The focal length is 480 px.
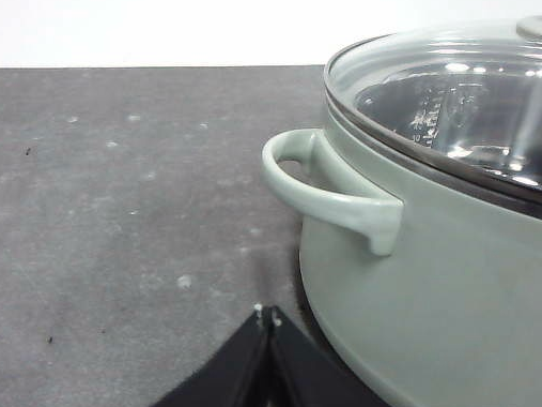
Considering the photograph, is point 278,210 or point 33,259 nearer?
point 33,259

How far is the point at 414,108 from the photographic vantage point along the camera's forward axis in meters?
0.321

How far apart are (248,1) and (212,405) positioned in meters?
0.728

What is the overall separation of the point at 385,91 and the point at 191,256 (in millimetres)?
172

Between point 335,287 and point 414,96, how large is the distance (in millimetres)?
153

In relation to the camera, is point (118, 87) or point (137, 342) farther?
point (118, 87)

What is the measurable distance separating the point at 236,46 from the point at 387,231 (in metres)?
0.637

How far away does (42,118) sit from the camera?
21.88 inches

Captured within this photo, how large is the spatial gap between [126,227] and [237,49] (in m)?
0.466

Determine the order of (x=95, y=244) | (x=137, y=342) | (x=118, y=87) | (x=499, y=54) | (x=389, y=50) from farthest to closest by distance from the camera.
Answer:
(x=118, y=87) → (x=95, y=244) → (x=499, y=54) → (x=389, y=50) → (x=137, y=342)

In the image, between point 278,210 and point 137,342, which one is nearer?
point 137,342

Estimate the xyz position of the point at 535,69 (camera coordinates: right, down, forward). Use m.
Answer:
(0.176, -0.089, 0.331)

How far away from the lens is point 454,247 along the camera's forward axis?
0.168 meters

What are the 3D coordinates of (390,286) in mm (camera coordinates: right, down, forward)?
(48, 34, 195)

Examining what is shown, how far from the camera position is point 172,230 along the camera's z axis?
0.375 metres

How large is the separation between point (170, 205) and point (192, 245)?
0.204ft

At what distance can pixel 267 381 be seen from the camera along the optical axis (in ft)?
0.374

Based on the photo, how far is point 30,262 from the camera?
1.101ft

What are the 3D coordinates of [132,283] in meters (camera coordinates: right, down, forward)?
(-0.092, 0.053, 0.321)

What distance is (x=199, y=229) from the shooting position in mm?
376

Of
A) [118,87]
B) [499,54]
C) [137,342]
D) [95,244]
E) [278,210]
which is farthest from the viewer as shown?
[118,87]

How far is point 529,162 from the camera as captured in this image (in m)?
0.351

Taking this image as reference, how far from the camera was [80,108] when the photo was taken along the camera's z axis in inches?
23.04
